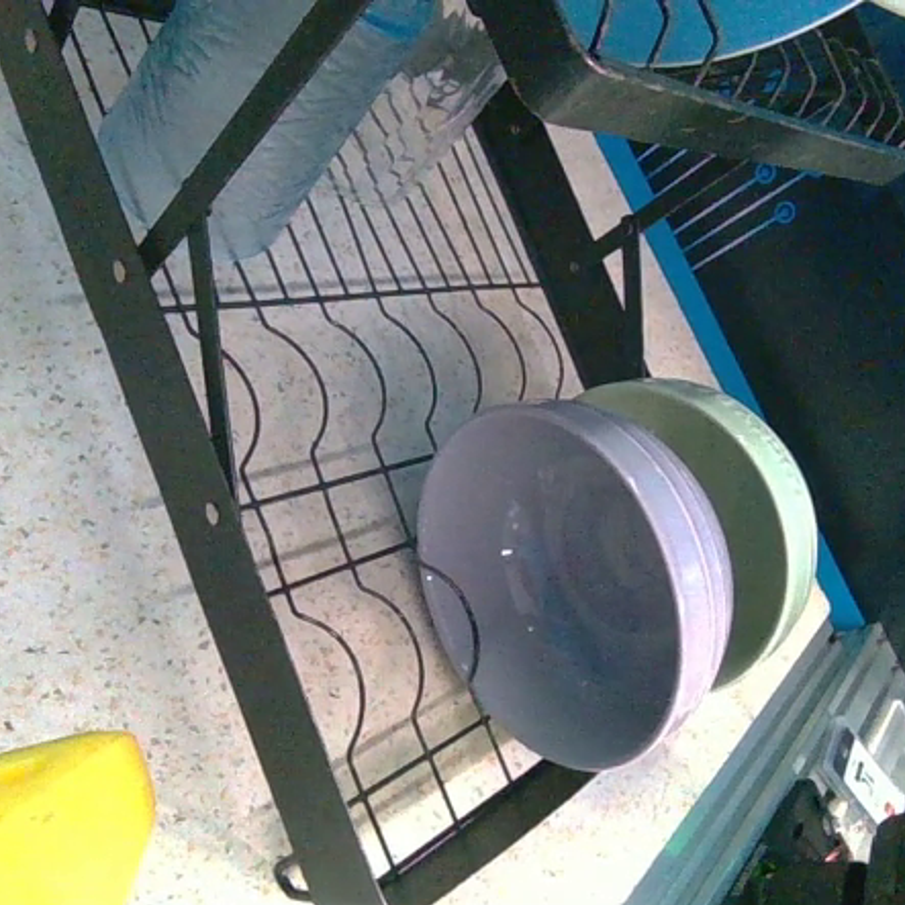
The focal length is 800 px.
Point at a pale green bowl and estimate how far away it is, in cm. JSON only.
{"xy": [767, 511], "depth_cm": 32.9}
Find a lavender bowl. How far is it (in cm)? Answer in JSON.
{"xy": [562, 583], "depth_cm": 38.0}
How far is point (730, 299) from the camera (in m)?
0.714
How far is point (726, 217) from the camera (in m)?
0.691
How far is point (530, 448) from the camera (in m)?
0.344
